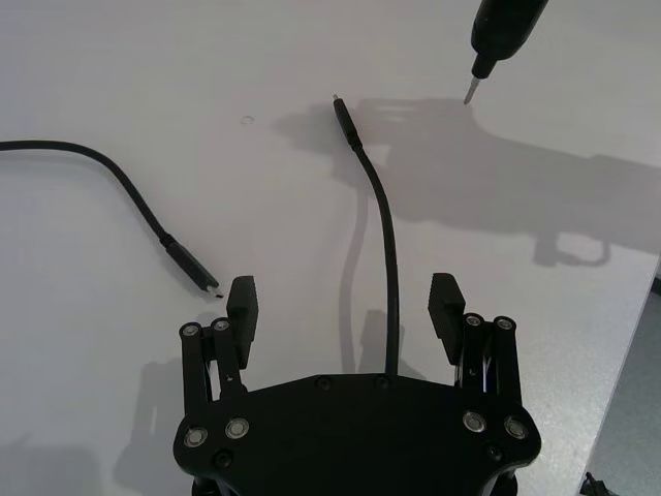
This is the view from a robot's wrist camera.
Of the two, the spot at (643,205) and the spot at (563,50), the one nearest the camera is the spot at (643,205).
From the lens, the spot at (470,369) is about 14 cm away.
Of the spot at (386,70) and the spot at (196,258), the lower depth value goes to the spot at (196,258).
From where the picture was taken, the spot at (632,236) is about 23 cm away.
